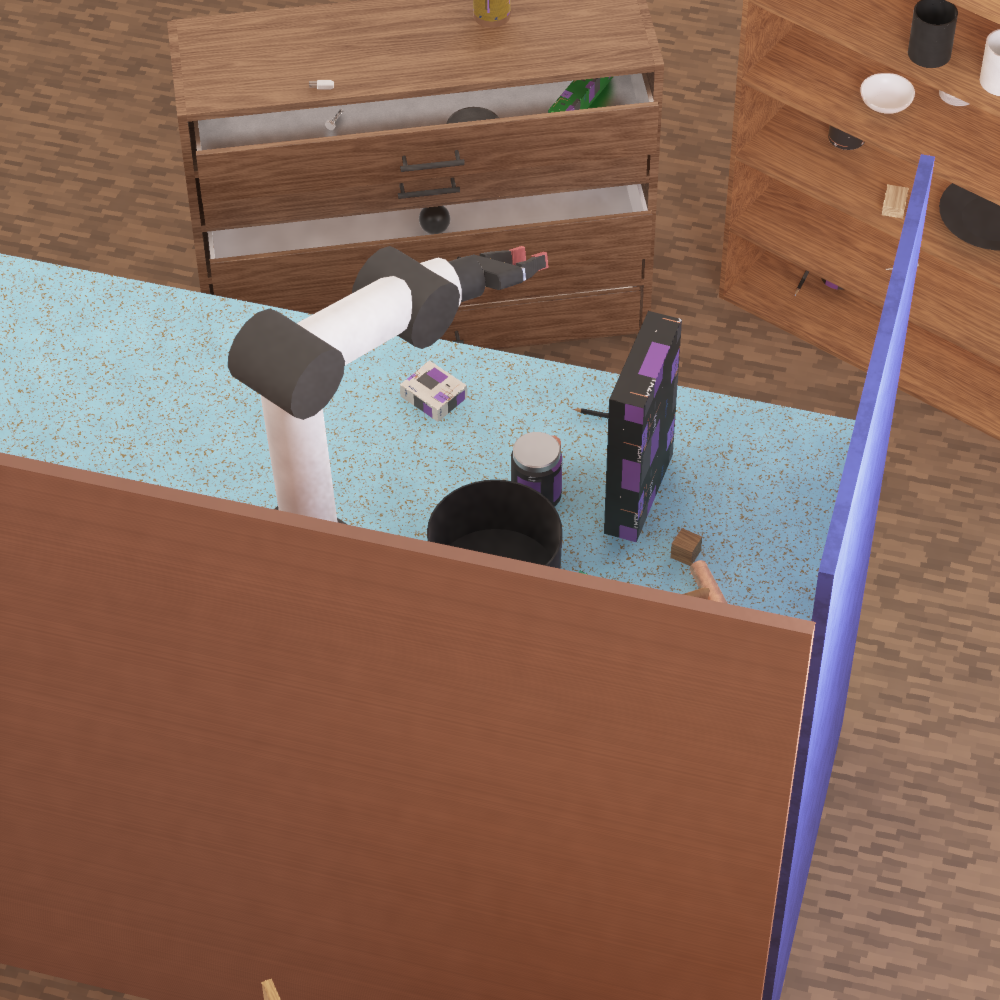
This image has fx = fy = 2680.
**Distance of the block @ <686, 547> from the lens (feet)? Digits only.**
13.2

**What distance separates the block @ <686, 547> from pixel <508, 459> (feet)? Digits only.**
1.1

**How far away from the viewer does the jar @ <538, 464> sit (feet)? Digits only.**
13.2

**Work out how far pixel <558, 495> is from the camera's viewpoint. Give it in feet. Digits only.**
13.5

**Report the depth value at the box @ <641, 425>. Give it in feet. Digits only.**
12.7

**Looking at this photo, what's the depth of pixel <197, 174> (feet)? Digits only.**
16.3

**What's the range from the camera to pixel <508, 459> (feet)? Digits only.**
13.7

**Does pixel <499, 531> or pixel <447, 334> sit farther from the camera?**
pixel <447, 334>

